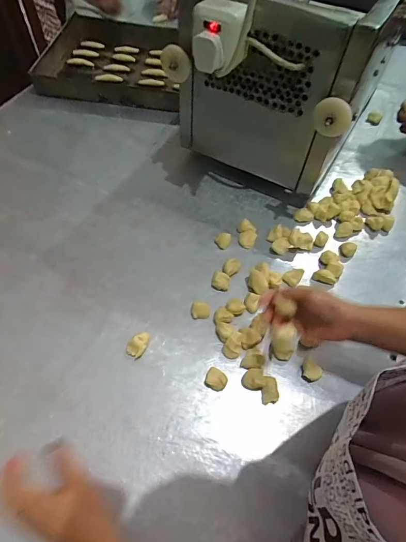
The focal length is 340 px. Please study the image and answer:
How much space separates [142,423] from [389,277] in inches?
21.06

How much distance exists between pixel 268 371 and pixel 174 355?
157 mm

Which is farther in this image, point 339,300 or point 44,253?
point 44,253

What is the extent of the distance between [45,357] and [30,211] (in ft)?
1.16

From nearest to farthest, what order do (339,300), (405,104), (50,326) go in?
(339,300)
(50,326)
(405,104)

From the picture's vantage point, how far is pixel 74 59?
1.05 metres

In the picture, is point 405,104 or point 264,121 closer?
point 264,121

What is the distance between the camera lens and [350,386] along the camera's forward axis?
54.9 centimetres

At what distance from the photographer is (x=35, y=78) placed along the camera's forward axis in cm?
94.1

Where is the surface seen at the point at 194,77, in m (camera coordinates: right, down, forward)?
(-0.015, -0.366, 0.640)

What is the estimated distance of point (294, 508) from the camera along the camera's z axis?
458mm

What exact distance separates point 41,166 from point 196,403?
2.122 ft

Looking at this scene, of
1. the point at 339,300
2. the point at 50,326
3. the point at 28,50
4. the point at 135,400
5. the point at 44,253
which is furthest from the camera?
the point at 28,50

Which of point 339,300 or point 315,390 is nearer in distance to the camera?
point 339,300

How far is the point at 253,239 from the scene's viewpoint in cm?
69.3

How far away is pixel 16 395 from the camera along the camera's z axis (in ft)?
1.68

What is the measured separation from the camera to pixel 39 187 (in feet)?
2.53

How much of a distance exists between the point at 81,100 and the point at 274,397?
0.92m

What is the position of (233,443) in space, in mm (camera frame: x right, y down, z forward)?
(45, 254, 500)

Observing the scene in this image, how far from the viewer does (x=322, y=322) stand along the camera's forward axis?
0.47 meters

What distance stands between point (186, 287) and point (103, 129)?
51.9 centimetres

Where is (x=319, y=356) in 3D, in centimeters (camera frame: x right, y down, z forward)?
(20.0, 14.6, 57.9)

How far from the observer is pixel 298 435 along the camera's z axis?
0.51 m
